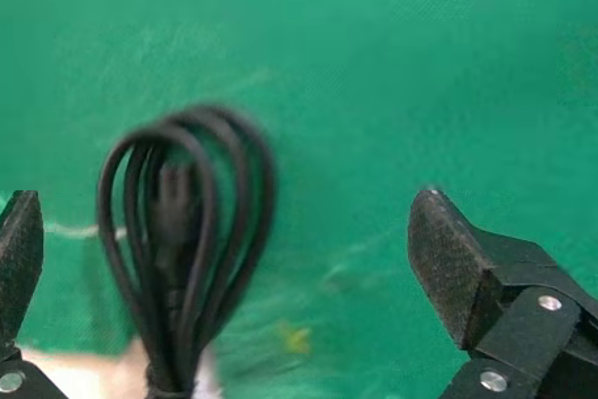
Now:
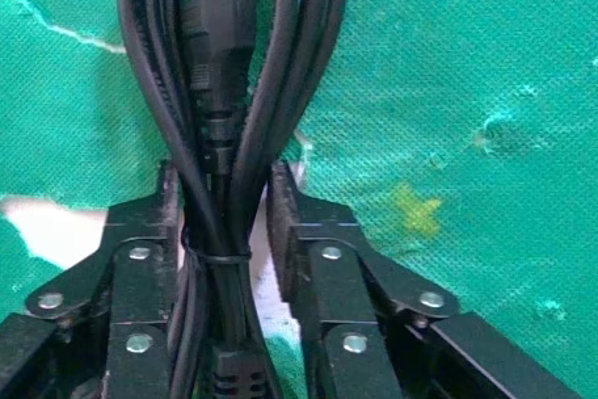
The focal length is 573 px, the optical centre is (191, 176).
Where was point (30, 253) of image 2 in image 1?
out of view
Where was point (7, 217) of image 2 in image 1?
hidden
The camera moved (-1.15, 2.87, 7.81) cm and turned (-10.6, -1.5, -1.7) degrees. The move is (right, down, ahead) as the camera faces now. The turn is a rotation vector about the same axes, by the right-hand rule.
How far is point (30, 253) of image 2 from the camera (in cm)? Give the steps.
Match in image 1: out of view, so can't triangulate
Depth by eye ~ 19.8 cm
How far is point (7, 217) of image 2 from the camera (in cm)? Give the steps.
Match in image 1: hidden, so can't triangulate
Depth by eye ~ 19.7 cm
